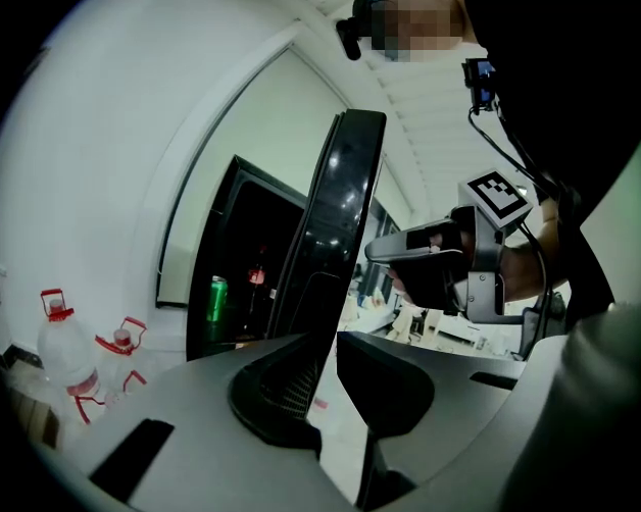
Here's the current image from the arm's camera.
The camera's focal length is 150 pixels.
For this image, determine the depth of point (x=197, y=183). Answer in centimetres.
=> In this image, the depth of point (x=197, y=183) is roughly 66 cm.
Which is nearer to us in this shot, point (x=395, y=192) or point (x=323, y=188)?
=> Of point (x=395, y=192) and point (x=323, y=188), nearest the camera position is point (x=323, y=188).
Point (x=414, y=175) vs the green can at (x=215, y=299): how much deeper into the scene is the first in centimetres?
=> The extra depth of point (x=414, y=175) over the green can at (x=215, y=299) is 194 cm.
